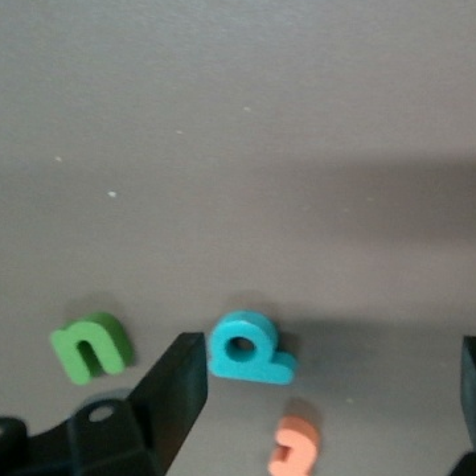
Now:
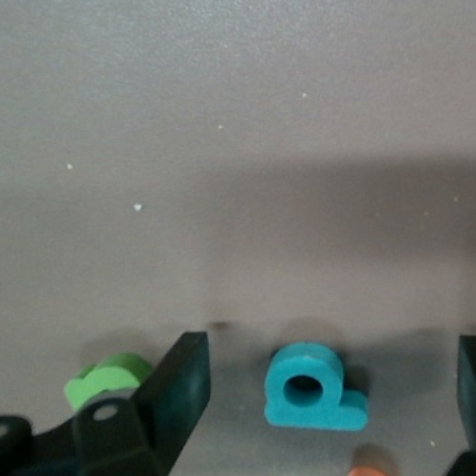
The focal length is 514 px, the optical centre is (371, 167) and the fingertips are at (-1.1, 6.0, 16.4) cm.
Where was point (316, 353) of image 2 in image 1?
[253, 319]
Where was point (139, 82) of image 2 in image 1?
[116, 92]
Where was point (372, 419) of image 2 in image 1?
[298, 376]
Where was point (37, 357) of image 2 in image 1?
[29, 312]
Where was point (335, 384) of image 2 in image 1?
[266, 345]
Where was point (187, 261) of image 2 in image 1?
[152, 239]
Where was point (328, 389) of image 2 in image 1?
[261, 349]
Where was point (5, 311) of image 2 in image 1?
[3, 273]
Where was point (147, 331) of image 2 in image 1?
[119, 294]
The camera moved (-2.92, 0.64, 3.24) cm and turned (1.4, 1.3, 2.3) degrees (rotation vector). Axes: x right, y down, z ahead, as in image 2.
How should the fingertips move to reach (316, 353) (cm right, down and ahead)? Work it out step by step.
Same point in image 1: (253, 319)
Lens distortion: small
With the camera's turn undone = (253, 319) rotated by (-1.4, -1.3, -2.3) degrees = (246, 339)
Disparity in x = 246 - 316 = -70 px
Pixels from centre = 246 - 371 = -125 px
Depth = (focal length · move right - pixels from centre · move ahead) / disparity = (514 · (-2.92) - (-125) · 3.24) / (-70) = (-1500.88 - (-405)) / (-70) = -1095.88 / (-70) = 15.7 cm
Right of the camera = (x - centre x) · depth / focal length = (316 - 371) · 15.7 / 514 = -1.7 cm
Down from the camera = (y - centre y) · depth / focal length = (353 - 167) · 15.7 / 514 = 5.7 cm
From the fingertips = (right, down, depth) - fingertips = (-1.7, 5.7, 15.7) - (-1.1, 6.0, 16.4) = (-0.6, -0.3, -0.7) cm
Would closing now pinch that exact spot? yes
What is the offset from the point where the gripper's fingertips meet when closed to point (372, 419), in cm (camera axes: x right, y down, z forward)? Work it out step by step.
Same point in image 1: (298, 376)
Lens distortion: small
With the camera's turn undone = (298, 376) rotated by (-1.4, -1.3, -2.3) degrees = (294, 395)
Disparity in x = 294 - 372 = -78 px
Pixels from centre = 294 - 371 = -77 px
Depth = (focal length · move right - pixels from centre · move ahead) / disparity = (514 · (-2.92) - (-77) · 3.24) / (-78) = (-1500.88 - (-249.48)) / (-78) = -1251.4 / (-78) = 16.0 cm
Right of the camera = (x - centre x) · depth / focal length = (372 - 371) · 16.0 / 514 = 0.0 cm
Down from the camera = (y - centre y) · depth / focal length = (419 - 167) · 16.0 / 514 = 7.8 cm
From the fingertips = (right, down, depth) - fingertips = (0.0, 7.8, 16.0) - (-1.1, 6.0, 16.4) = (1.1, 1.8, -0.4) cm
Would closing now pinch that exact spot? no
